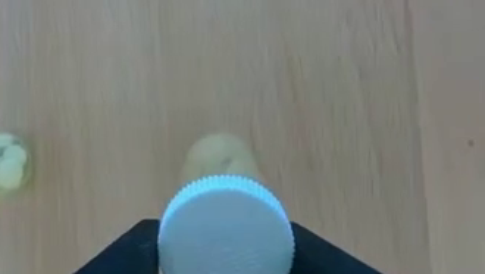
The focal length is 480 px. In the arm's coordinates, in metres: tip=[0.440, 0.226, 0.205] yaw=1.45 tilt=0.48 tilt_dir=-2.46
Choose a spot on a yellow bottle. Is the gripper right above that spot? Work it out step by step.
Yellow bottle: pixel (224, 242)
Going straight down, the gripper lands at: (221, 244)
Gap right in the image ≈ 0.007 m
Gap up in the image ≈ 0.004 m
Image right, in the arm's axes = (cos(yaw), sin(yaw)) = (cos(1.45), sin(1.45)) = (0.121, 0.993)
Image up, in the arm's axes = (-sin(yaw), cos(yaw)) = (-0.993, 0.121)
Move = gap right × image right + gap up × image up = 0.007 × (0.121, 0.993) + 0.004 × (-0.993, 0.121) = (-0.003, 0.007) m
Goal = tip + move = (0.440, 0.226) + (-0.003, 0.007) = (0.437, 0.233) m
Distance to move = √((-0.003)² + 0.007²) = 0.008 m
Lined up (within 0.02 m)? 0.008 < 0.02, so yes
